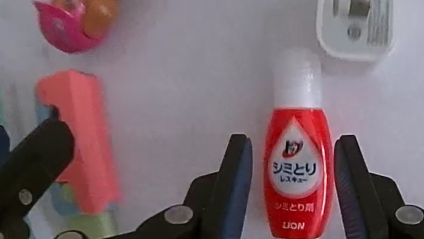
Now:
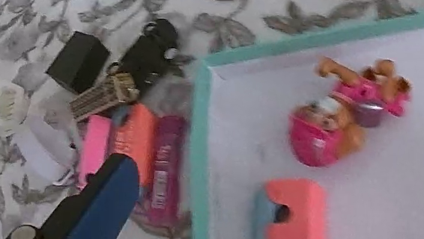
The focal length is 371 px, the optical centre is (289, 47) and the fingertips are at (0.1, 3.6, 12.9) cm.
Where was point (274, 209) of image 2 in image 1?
[49, 113]
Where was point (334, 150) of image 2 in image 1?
[81, 28]
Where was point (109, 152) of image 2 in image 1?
out of view
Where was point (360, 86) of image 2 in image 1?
out of view
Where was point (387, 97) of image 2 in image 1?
out of view
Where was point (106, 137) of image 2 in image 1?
out of view
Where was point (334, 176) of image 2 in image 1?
[107, 58]
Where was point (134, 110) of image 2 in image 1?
out of view
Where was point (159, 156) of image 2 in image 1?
out of view
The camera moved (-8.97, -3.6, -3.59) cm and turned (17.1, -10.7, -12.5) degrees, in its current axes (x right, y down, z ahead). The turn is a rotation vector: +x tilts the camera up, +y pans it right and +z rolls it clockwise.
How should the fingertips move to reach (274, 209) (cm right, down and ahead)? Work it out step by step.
Match in image 1: (49, 113)
Lens distortion: too large to triangulate
Depth by eye ≈ 19.4 cm
Right of the camera ≈ -0.8 cm
Down from the camera ≈ 9.1 cm
Offset = (right, down, depth) - fingertips = (-0.8, 9.1, 19.4) - (0.1, 3.6, 12.9) = (-0.9, 5.5, 6.5) cm
Between the fingers? no
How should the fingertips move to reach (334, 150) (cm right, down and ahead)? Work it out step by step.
Match in image 1: (81, 28)
Lens distortion: too large to triangulate
Depth by eye ≈ 19.6 cm
Right of the camera ≈ 2.5 cm
Down from the camera ≈ 5.6 cm
Offset = (right, down, depth) - fingertips = (2.5, 5.6, 19.6) - (0.1, 3.6, 12.9) = (2.4, 2.0, 6.7) cm
Between the fingers? no
